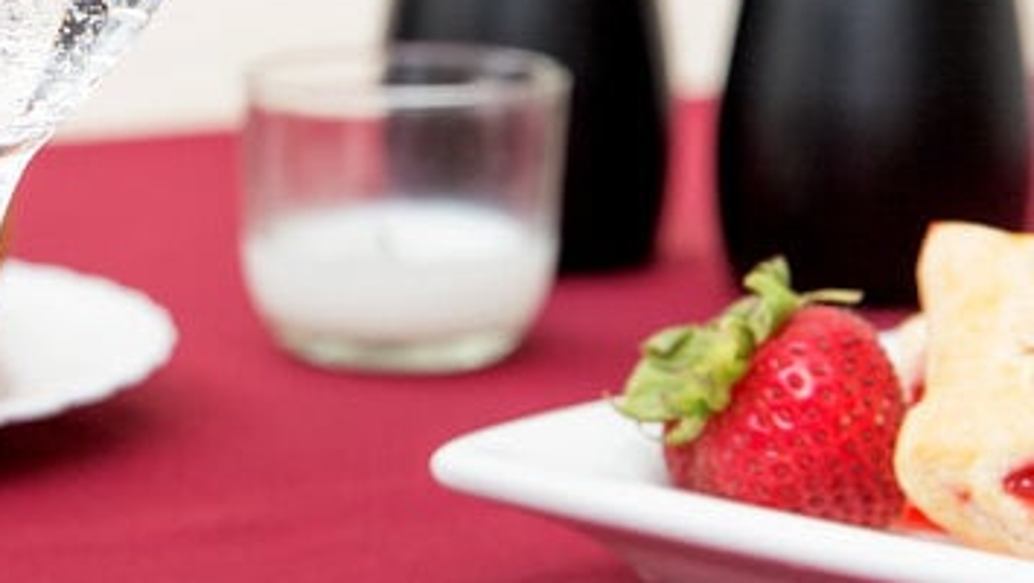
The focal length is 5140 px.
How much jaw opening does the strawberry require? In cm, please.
3.0 cm.
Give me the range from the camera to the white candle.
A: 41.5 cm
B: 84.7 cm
B
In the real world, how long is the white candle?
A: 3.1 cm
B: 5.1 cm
B
